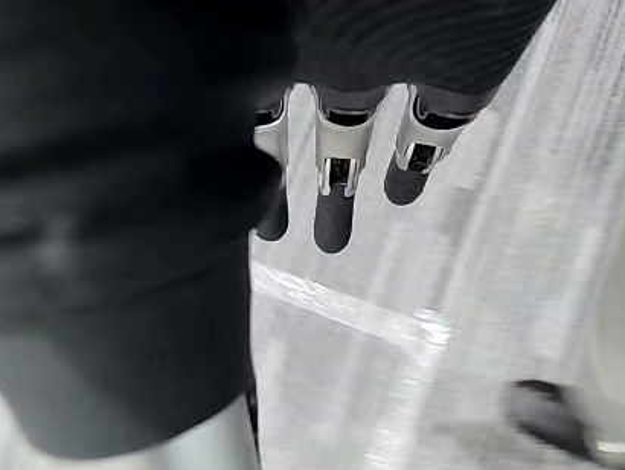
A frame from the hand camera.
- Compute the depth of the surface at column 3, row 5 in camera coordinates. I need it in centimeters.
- roughly 3.2 centimeters
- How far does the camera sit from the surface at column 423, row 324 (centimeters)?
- roughly 53.0 centimeters
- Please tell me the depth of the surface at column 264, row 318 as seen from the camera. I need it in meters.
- roughly 0.610 meters
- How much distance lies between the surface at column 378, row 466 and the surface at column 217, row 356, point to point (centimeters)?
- roughly 52.1 centimeters
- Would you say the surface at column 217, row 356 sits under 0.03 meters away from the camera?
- no
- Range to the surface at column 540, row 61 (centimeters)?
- roughly 55.7 centimeters
